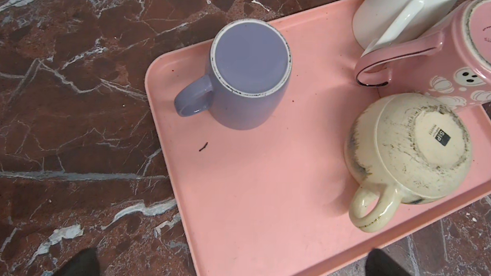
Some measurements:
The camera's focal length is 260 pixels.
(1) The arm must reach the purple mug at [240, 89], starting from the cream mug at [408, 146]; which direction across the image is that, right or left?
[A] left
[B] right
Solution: [A]
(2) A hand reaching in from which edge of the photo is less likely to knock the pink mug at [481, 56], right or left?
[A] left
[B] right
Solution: [A]
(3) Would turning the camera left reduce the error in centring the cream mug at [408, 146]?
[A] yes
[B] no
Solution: [B]
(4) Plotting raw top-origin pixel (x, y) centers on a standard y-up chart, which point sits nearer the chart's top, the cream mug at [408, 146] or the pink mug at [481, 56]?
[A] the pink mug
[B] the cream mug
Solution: [B]
